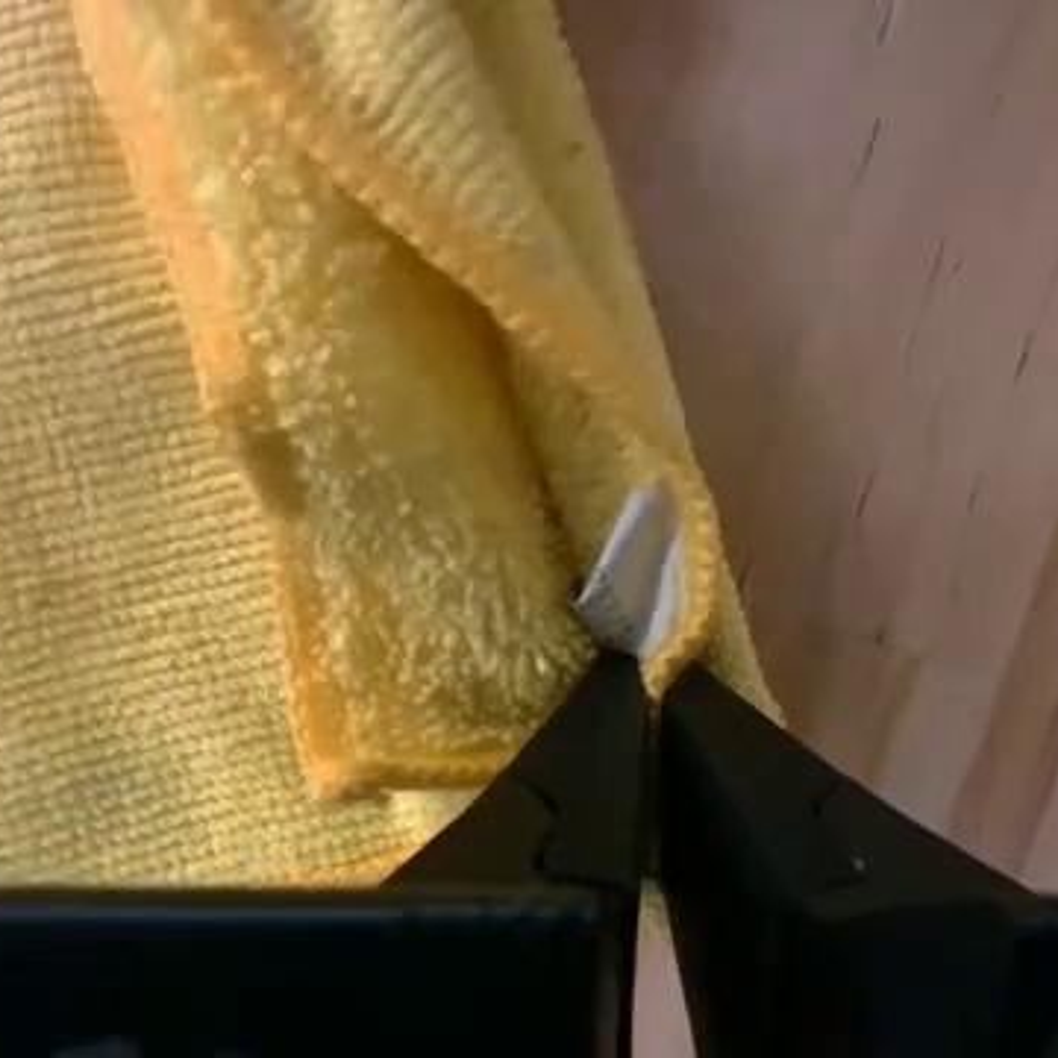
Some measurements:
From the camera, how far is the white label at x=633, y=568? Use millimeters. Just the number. 95
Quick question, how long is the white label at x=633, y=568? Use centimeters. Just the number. 1.6
